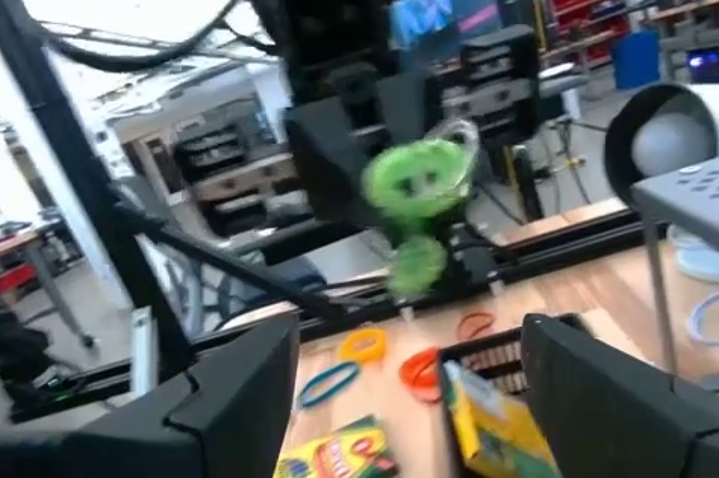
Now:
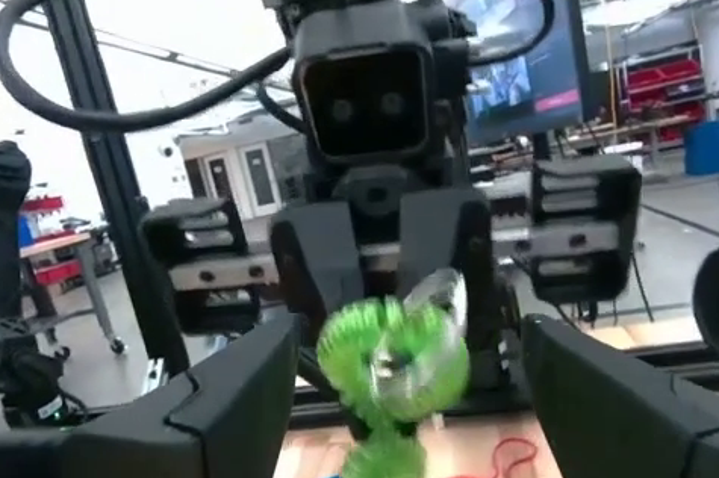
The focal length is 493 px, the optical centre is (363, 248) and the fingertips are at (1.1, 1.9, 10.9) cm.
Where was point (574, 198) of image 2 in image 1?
[494, 66]
